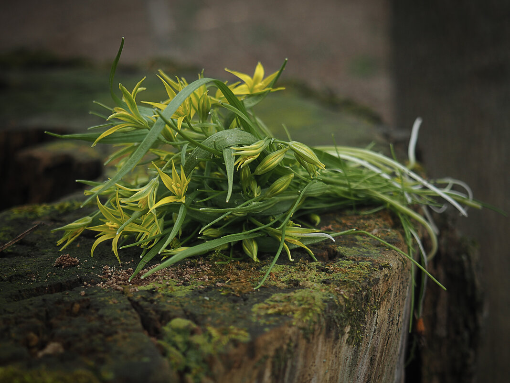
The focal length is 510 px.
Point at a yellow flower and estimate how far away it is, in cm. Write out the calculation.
Location: (113, 225)
Opposite edges: (92, 255), (118, 189)
Size in pixels = √((118 − 92)² + (255 − 189)²) = 71 px
Real size ≈ 3.3 cm
Distance = focal length × real size / size in pixels = 510 × 3.3 / 71 = 23.7 cm
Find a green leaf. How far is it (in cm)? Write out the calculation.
Location: (152, 135)
Opposite edges: (83, 205), (204, 77)
Size in pixels = √((204 − 83)² + (205 − 77)²) = 176 px
Real size ≈ 7.4 cm
Distance = focal length × real size / size in pixels = 510 × 7.4 / 176 = 21.4 cm
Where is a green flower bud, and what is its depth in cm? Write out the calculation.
Location: (252, 148)
Opposite edges: (233, 155), (269, 143)
Size in pixels = √((269 − 233)² + (155 − 143)²) = 38 px
Real size ≈ 1.7 cm
Distance = focal length × real size / size in pixels = 510 × 1.7 / 38 = 22.8 cm
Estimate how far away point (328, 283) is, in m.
0.227
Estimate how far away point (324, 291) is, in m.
0.219
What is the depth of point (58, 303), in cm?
20.9
